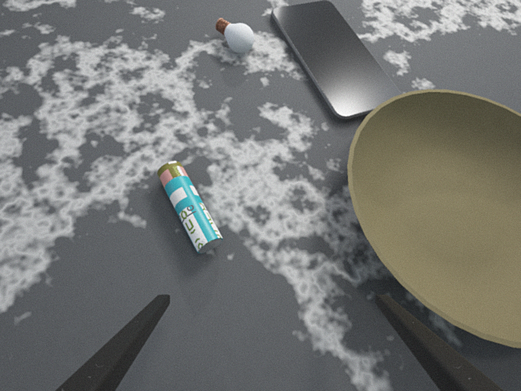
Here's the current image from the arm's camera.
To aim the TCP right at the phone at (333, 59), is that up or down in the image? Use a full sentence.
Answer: Per the wrist feed, pointing the jaws at the phone at (333, 59) needs a move up.
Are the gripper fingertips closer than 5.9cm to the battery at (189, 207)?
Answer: No
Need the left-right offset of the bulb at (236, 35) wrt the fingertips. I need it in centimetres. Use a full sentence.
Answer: The lateral move that lines the hand up with the bulb at (236, 35) is 2.9cm left.
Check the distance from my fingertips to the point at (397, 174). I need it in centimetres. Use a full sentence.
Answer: The point at (397, 174) is located 16.6cm from the end effector's fingertips.
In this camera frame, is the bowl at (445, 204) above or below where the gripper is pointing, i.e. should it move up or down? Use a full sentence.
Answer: Seen from the hand camera, aiming at the bowl at (445, 204) calls for a shift up.
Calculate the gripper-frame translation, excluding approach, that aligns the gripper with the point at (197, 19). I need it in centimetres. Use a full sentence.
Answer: To face the point at (197, 19) head-on, the hand should translate 7.1cm left and 20.2cm up.
